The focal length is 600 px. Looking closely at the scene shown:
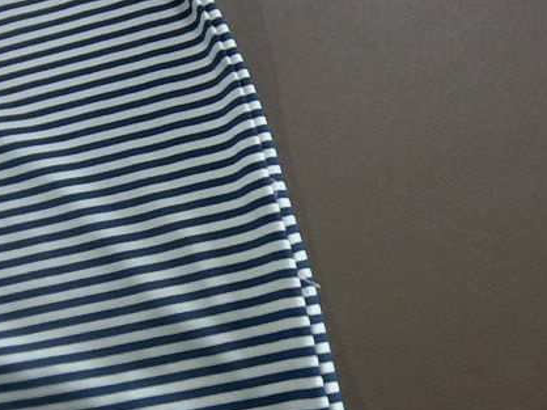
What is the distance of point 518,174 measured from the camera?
0.201m

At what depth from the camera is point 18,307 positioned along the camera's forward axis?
0.227 metres

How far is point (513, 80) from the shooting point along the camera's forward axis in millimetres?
208

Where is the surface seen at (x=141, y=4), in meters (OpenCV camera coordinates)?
(-0.053, -0.081, 0.247)

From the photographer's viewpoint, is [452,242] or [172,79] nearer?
[452,242]

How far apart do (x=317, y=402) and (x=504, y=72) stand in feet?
0.428

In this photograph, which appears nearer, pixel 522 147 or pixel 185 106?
pixel 522 147

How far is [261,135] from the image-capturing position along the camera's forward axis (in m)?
0.218

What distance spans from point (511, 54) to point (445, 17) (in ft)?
0.091

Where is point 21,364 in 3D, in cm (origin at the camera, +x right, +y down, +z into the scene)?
(-8.7, 5.5, 21.9)

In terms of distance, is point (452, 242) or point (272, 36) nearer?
point (452, 242)

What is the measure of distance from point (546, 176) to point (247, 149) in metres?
0.103

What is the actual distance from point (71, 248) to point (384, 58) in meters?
0.134

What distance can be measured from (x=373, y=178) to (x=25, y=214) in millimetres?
131

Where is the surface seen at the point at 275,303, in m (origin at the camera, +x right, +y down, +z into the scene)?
(0.001, 0.033, 0.205)

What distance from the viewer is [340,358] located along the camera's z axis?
201 mm

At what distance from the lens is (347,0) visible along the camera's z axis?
229 mm

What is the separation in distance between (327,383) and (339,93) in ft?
0.334

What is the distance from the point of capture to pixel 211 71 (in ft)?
0.759

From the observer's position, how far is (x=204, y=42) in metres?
0.234

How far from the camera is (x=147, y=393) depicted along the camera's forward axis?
0.209m
